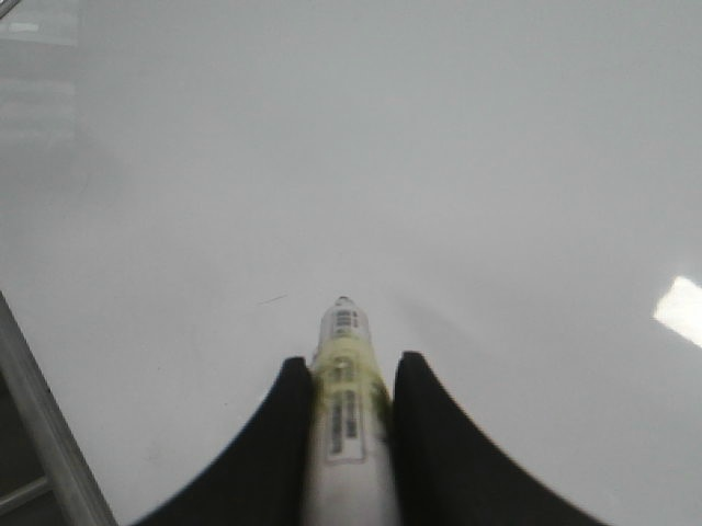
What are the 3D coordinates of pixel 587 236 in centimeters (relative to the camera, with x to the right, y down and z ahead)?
(10.3, -0.7, 24.1)

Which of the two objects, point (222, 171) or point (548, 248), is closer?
point (548, 248)

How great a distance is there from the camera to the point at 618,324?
0.223 m

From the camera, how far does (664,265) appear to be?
0.225 metres

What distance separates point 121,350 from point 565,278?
0.241 meters

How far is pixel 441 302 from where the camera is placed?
25.5 cm

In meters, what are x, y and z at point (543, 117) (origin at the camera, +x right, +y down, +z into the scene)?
(0.094, -0.067, 0.270)

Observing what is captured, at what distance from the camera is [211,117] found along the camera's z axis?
363 millimetres

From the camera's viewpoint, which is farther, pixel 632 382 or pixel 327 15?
pixel 327 15

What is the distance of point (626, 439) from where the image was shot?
0.680 feet

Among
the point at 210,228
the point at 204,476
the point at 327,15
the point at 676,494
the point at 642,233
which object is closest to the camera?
the point at 204,476

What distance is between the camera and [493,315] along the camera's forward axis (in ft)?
0.799

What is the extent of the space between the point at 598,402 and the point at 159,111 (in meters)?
0.331

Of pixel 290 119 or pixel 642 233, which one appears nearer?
pixel 642 233

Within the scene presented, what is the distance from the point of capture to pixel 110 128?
0.396 meters

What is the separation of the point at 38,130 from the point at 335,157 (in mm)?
268

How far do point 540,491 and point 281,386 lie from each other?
0.158ft

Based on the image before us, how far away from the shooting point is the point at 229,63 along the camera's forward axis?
37.8 centimetres

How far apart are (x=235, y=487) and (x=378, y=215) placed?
0.224 m

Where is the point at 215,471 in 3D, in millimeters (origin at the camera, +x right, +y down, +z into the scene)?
(-19, 30, 73)

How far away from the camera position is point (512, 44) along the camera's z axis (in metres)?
0.292

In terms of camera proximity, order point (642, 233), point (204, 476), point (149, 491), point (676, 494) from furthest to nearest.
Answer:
point (149, 491) → point (642, 233) → point (676, 494) → point (204, 476)
